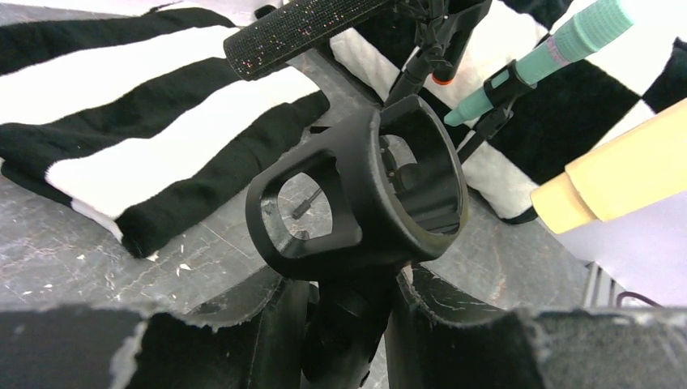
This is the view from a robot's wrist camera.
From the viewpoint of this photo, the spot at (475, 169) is 556 millimetres away.
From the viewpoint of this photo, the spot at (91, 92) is 321 millimetres away.
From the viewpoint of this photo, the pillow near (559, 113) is 474 millimetres away.
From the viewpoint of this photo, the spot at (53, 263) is 241 millimetres away.
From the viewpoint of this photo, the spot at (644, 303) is 637 millimetres away.
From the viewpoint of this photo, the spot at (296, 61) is 610 millimetres away.
